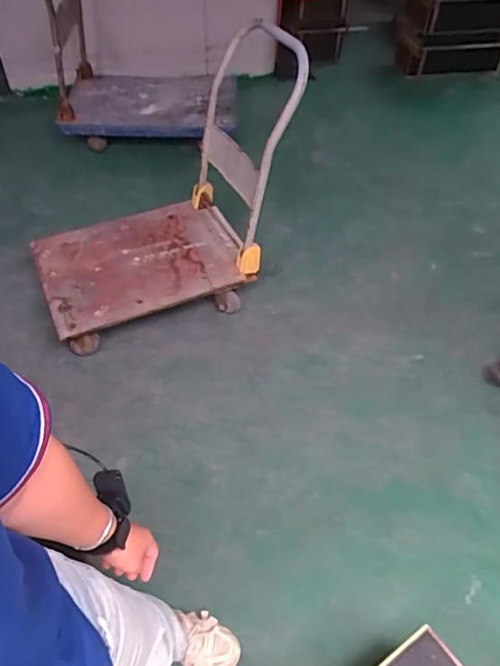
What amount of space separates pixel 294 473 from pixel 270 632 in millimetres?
418

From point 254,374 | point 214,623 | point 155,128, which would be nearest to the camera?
point 214,623

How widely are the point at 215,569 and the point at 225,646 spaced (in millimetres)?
184

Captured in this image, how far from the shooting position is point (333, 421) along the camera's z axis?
1527mm

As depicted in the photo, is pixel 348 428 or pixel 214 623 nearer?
pixel 214 623

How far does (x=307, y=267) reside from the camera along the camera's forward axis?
1988 mm

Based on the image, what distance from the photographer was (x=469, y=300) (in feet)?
5.847

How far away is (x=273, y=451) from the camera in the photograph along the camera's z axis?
146.7 cm

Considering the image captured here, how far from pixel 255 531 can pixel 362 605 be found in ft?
1.023

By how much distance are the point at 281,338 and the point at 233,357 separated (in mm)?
200

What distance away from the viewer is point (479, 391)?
1.588 metres

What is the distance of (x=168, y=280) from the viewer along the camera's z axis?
164.4cm

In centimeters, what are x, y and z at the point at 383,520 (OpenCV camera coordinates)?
(35.7, 50.1, 133.9)

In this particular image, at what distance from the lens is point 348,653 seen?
110.8 cm

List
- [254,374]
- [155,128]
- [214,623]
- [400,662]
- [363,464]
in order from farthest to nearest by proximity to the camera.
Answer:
[155,128] → [254,374] → [363,464] → [214,623] → [400,662]

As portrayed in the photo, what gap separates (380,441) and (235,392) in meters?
0.459

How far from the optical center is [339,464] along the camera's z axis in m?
1.445

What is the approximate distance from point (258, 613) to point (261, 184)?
3.692ft

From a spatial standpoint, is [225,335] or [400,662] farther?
[225,335]

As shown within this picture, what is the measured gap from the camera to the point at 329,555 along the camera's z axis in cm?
127.7

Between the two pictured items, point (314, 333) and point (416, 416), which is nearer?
point (416, 416)

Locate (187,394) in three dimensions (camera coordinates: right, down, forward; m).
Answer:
(-0.193, 0.191, 1.550)

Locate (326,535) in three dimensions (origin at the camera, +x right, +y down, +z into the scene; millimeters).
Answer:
(202, 534, 1315)
